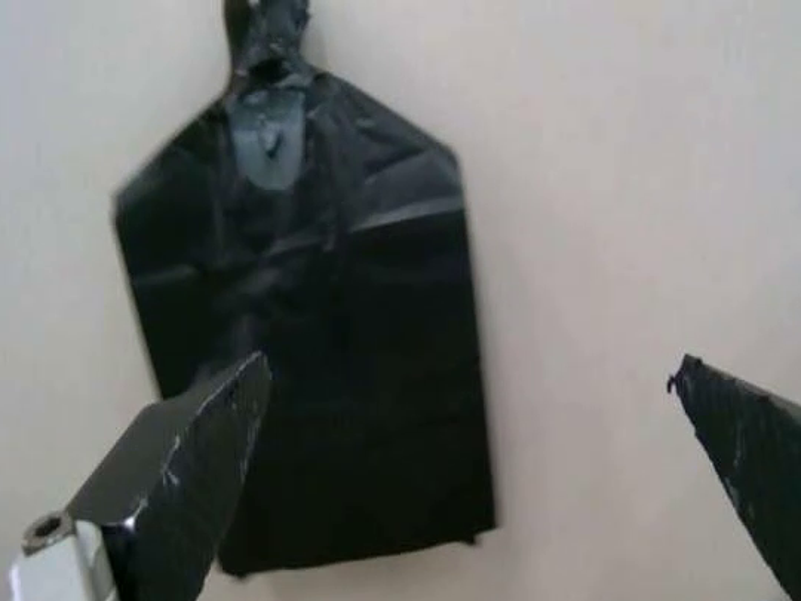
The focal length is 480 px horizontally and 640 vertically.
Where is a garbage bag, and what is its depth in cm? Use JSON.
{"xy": [294, 230], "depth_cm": 41.1}
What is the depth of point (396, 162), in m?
0.390
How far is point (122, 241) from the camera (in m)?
0.408
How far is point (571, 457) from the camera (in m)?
0.523
